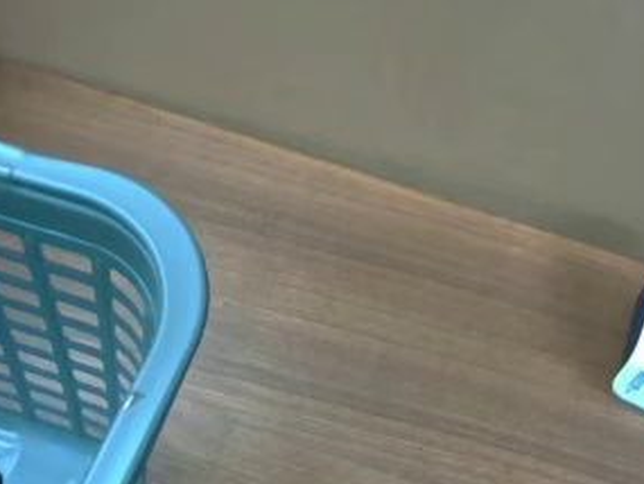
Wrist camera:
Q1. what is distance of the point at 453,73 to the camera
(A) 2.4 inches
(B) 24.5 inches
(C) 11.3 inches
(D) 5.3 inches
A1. B

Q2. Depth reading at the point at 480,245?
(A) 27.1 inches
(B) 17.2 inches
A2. A

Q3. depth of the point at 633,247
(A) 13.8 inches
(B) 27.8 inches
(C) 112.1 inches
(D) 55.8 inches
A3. B

